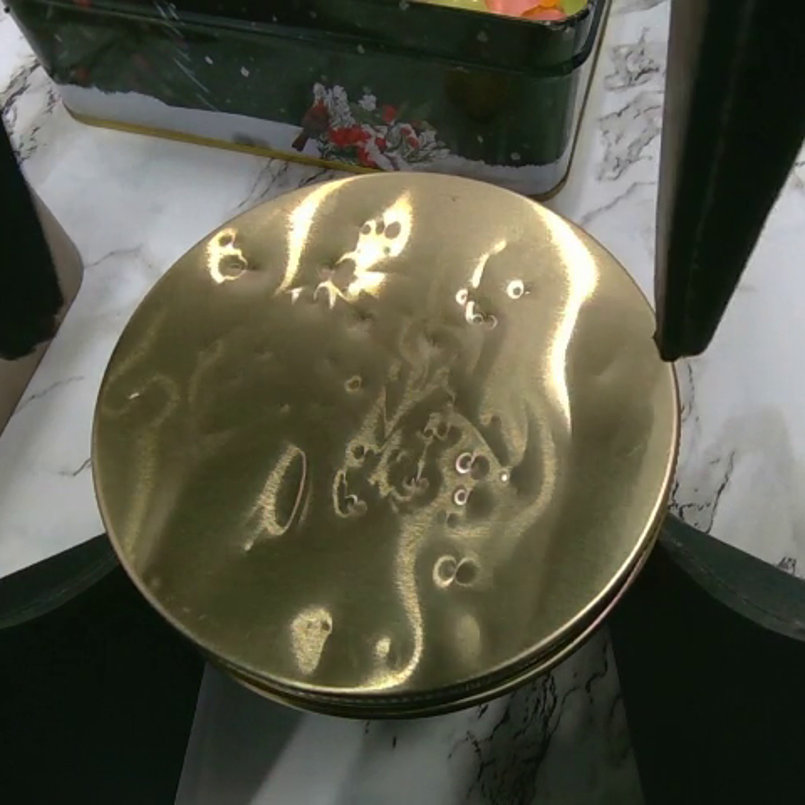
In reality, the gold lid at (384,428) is eighty millimetres wide.
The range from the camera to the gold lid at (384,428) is eighty-nine millimetres.
